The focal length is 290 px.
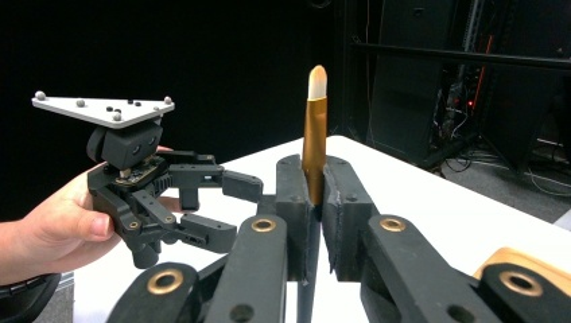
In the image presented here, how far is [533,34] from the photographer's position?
1.370m

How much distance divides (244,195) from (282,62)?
131.2 centimetres

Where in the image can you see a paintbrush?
(313, 127)

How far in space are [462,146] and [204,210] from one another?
1.875 meters

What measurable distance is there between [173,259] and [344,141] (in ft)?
1.596

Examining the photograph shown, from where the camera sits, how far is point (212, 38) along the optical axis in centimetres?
120.3

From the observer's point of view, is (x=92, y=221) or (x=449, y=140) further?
(x=449, y=140)

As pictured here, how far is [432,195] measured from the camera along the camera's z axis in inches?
19.98

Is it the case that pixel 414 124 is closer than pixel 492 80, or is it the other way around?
pixel 414 124

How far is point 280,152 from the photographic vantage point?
650mm

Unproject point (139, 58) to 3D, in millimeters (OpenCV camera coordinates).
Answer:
(-531, -378, 1064)

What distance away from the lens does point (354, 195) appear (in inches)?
2.93

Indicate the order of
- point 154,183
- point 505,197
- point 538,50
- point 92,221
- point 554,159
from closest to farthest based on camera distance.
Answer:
point 92,221, point 154,183, point 538,50, point 505,197, point 554,159

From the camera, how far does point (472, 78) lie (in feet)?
5.946

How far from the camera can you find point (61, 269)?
0.264 metres

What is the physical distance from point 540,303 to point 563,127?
214.8cm

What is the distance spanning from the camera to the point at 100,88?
1.018 meters

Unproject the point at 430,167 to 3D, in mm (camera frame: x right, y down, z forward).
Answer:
(853, 35, 1701)
